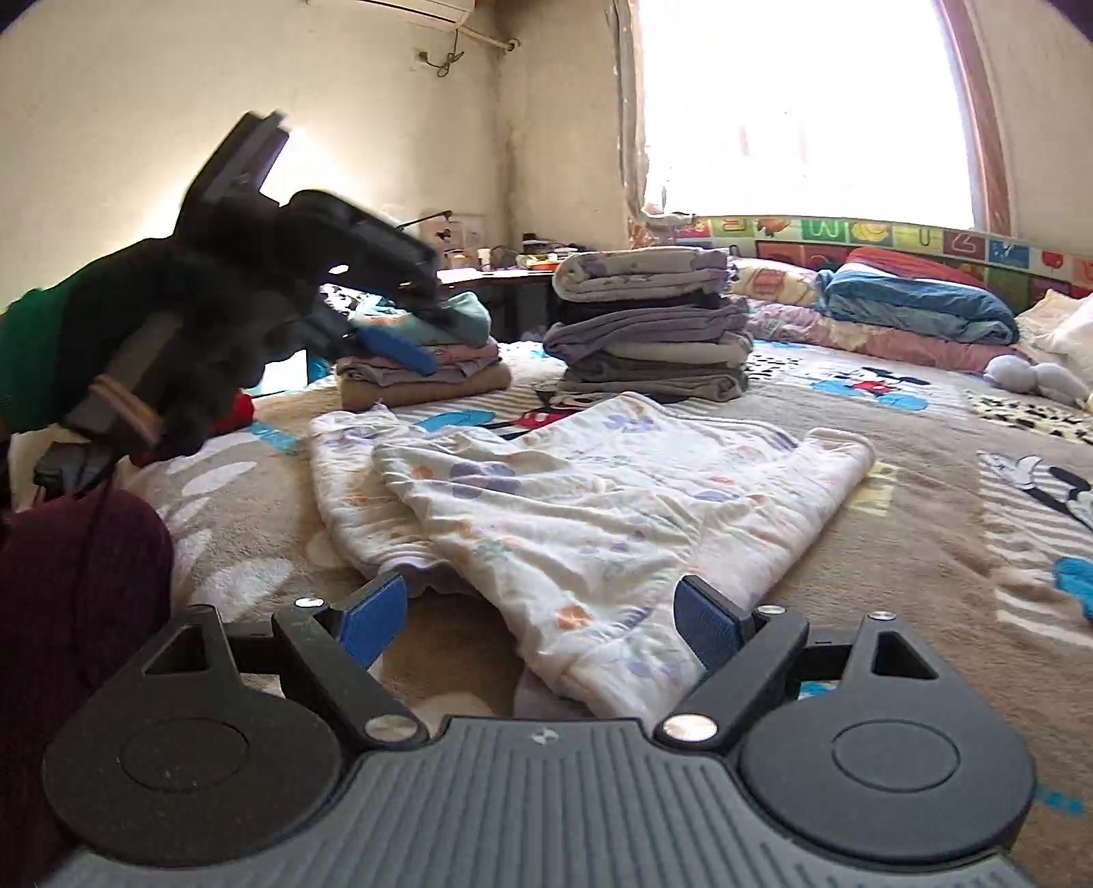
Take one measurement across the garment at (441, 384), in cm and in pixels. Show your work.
Physical size ≈ 23.8 cm
Edge pixels: (341, 394), (511, 378)
Size in pixels = √((511 - 341)² + (394 - 378)²) = 171 px
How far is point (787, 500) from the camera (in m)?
0.282
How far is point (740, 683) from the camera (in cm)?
6.6
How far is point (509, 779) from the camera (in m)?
0.048
